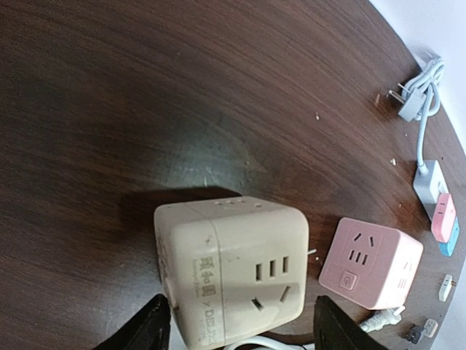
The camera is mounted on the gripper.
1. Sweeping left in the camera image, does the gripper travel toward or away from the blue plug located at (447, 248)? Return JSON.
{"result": "away from"}
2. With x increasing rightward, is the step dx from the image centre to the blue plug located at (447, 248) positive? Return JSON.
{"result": "yes"}
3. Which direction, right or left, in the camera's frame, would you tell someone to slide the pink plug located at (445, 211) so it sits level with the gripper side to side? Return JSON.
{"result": "left"}
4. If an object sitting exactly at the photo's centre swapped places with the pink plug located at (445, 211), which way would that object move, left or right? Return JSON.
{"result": "right"}
